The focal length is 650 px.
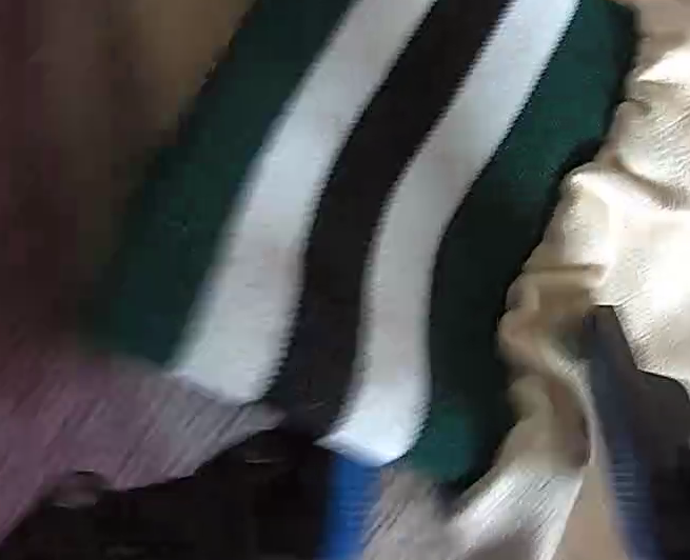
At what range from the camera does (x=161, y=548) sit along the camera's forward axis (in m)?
0.075

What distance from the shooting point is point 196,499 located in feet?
0.255

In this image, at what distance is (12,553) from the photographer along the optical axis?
69 millimetres

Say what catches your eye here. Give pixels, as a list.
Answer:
- striped cuff (377,156)

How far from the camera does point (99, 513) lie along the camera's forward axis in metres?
0.077

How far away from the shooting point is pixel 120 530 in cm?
7.6
